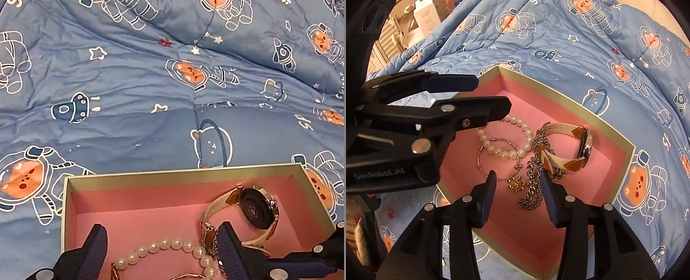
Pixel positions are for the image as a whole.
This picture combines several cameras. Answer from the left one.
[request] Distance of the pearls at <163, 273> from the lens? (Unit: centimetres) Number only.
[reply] 16.0
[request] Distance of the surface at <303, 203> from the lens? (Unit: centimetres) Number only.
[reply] 19.4
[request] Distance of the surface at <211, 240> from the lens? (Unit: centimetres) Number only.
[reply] 17.1
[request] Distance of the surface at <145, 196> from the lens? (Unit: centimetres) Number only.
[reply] 18.4
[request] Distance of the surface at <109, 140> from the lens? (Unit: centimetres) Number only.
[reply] 24.4
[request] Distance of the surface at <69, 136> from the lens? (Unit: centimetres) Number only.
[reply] 24.1
